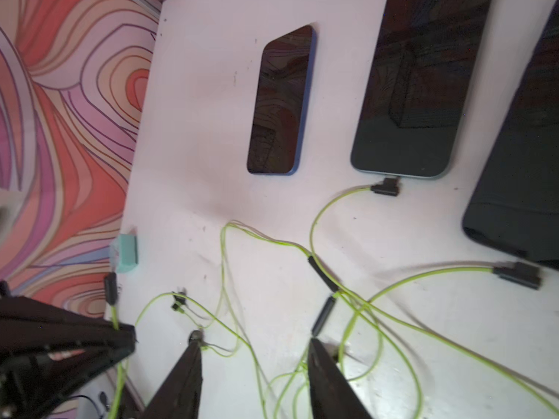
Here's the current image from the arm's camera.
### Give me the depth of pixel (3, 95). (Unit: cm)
approximately 40.7 centimetres

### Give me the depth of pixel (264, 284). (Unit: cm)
approximately 27.3 centimetres

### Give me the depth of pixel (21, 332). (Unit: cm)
approximately 12.9 centimetres

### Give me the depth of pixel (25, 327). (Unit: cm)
approximately 13.1 centimetres

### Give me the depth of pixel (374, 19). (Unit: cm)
approximately 23.6 centimetres

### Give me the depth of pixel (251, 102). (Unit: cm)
approximately 32.4 centimetres

